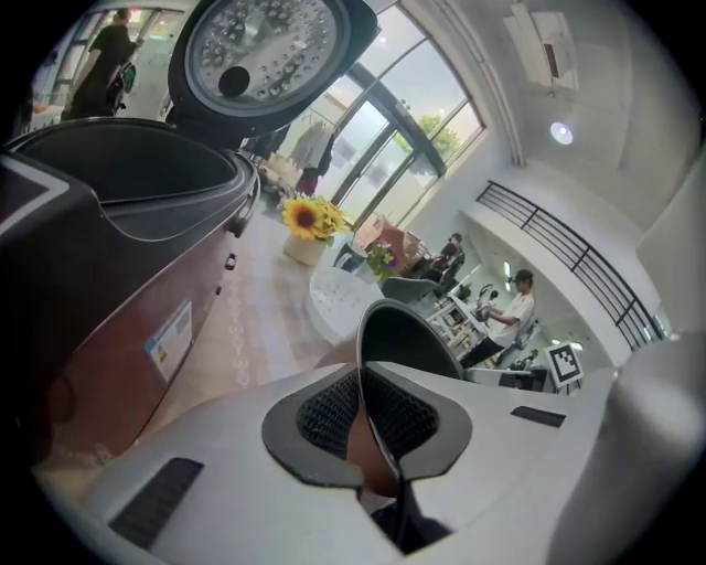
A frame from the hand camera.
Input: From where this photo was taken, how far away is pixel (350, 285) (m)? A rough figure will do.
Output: ~0.5 meters
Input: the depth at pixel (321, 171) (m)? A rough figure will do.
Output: ~2.4 meters
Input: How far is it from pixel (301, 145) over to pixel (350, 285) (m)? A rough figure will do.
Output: ~2.8 meters
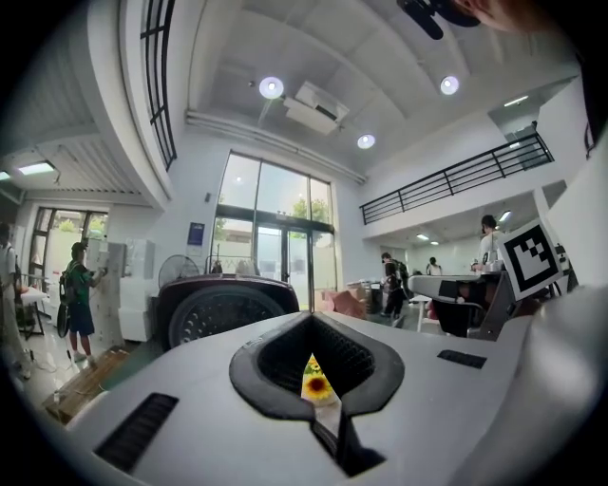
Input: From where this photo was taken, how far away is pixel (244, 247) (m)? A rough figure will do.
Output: ~3.2 meters
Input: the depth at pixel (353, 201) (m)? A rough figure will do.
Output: ~5.4 meters
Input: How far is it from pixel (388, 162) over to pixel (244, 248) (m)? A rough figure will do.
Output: ~5.6 meters
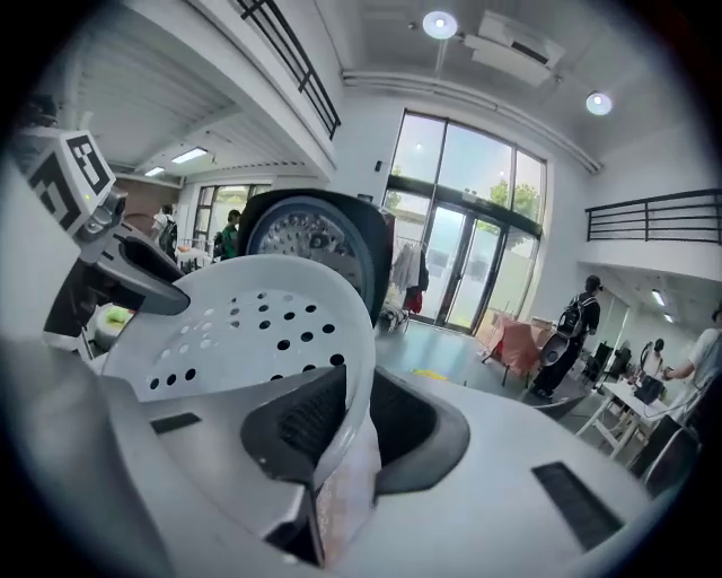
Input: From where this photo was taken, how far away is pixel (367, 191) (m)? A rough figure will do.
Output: ~2.9 meters
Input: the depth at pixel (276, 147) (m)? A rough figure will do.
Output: ~2.3 meters
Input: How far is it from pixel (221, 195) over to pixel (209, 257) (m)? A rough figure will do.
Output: ~1.9 meters
